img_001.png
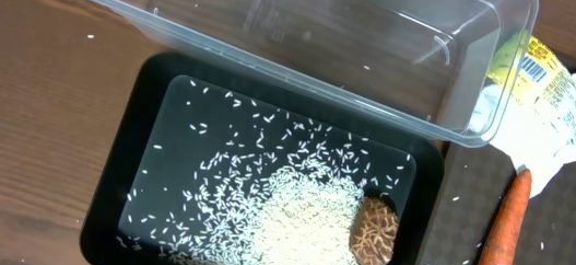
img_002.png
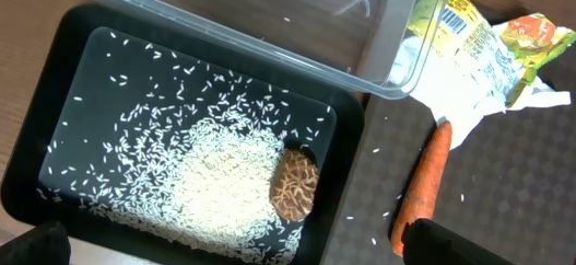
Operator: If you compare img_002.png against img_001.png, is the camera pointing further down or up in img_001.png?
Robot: up
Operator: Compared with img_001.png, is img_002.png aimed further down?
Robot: yes
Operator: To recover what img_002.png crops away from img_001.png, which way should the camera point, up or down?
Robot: up
